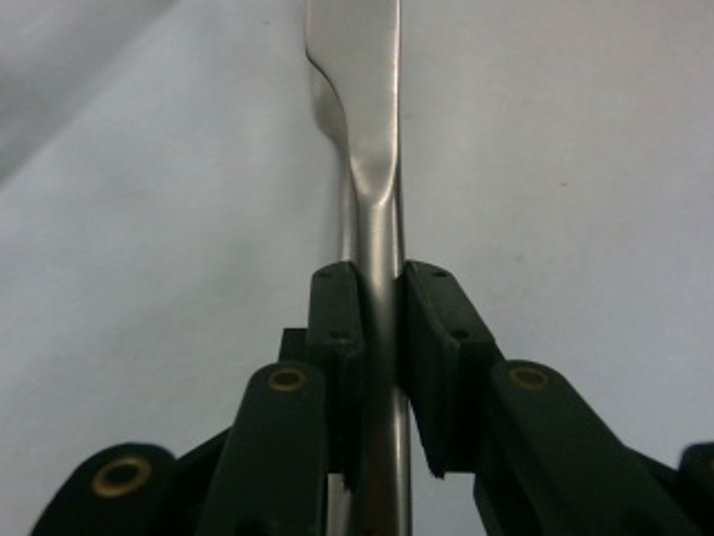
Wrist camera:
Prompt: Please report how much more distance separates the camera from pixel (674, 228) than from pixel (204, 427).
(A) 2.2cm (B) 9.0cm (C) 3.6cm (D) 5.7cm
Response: C

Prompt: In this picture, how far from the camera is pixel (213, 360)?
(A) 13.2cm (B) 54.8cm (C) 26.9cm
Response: A

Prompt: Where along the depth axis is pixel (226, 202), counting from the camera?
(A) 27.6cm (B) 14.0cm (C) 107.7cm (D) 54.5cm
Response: B

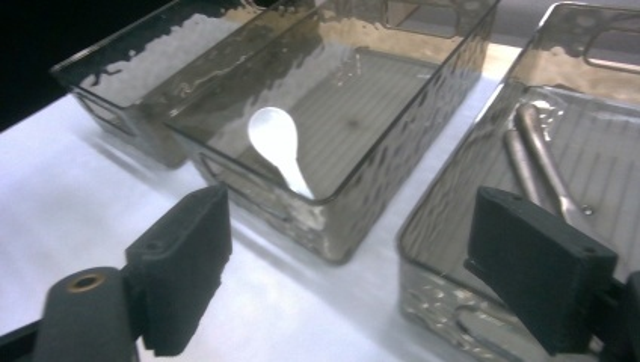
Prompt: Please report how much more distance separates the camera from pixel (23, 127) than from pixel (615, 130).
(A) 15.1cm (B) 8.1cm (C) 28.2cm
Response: A

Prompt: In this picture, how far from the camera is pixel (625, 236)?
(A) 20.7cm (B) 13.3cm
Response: A

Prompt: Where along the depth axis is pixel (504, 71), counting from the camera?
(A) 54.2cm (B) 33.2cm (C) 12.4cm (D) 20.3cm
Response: B

